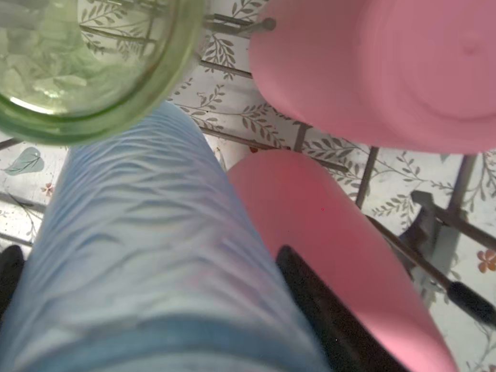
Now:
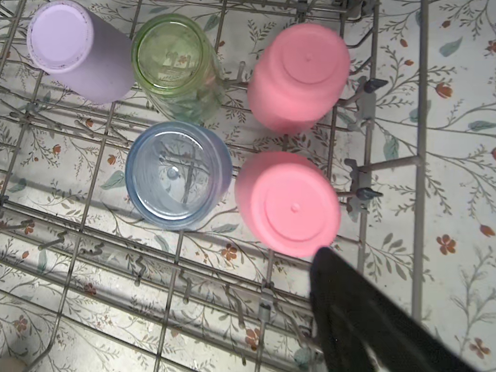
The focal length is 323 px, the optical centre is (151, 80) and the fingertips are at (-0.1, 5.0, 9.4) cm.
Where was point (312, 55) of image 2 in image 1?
[480, 38]
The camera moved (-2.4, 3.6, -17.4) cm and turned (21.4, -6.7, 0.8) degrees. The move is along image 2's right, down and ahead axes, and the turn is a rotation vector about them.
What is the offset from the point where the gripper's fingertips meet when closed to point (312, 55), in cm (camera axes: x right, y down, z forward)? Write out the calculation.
Same point in image 1: (480, 38)
Lens distortion: small
Without the rotation = (480, 38) rotated by (-21.4, 6.7, -0.8) degrees = (576, 158)
Shift in x = 576 - 312 = 264 px
Pixels from centre = 576 - 151 = 425 px
Depth = (focal length * move right - pixels from centre * move ahead) / shift = (323 * (-2.4) - 425 * (-17.4)) / 264 = (-775.2 - (-7395)) / 264 = 6619.8 / 264 = 25.1 cm
Right of the camera: about 12.6 cm
Down from the camera: about -1.8 cm
From the fingertips = (right, down, depth) - fingertips = (12.6, -1.8, 25.1) - (-0.1, 5.0, 9.4) = (12.7, -6.8, 15.7) cm
Would closing now pinch that exact spot? no
